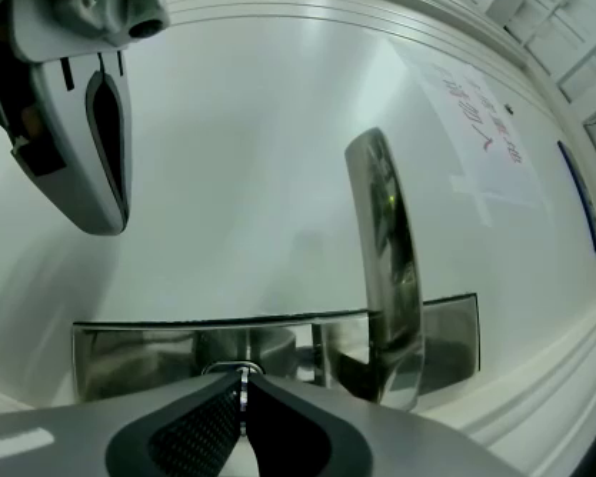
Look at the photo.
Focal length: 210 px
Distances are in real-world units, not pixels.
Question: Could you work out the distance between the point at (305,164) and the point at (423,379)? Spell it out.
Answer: One hundred eighty-seven millimetres

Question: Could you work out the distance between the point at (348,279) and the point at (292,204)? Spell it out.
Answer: Sixty-seven millimetres

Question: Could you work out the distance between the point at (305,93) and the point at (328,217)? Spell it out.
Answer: One hundred thirty-eight millimetres

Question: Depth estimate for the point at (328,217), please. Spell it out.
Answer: One hundred sixty-three millimetres

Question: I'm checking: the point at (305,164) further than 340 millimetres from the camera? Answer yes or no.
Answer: No

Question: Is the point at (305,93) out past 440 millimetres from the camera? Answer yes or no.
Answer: No

